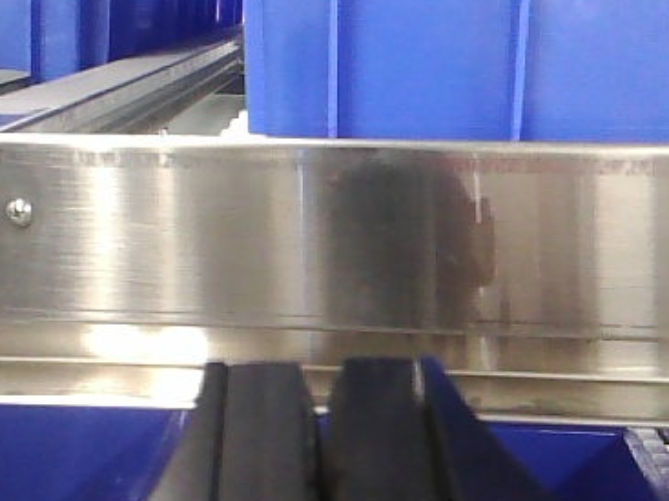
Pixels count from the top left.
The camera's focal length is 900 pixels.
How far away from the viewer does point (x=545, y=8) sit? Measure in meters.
0.306 m
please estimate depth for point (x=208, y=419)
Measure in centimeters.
10.1 cm
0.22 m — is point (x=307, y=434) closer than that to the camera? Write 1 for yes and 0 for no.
1
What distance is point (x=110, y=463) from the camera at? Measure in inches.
36.4 in
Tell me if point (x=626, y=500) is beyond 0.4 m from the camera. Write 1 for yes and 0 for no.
1
